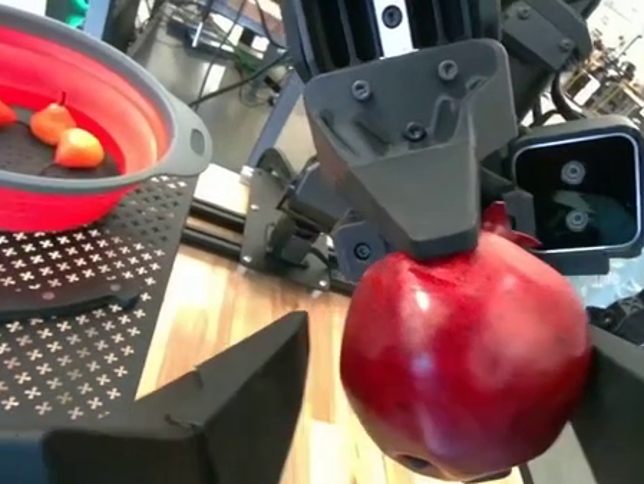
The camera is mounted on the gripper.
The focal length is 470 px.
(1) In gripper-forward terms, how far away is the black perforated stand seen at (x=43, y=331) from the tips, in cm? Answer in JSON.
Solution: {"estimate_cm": 16.2}
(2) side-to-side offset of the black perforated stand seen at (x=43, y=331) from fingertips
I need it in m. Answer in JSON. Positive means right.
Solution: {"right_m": -0.230}
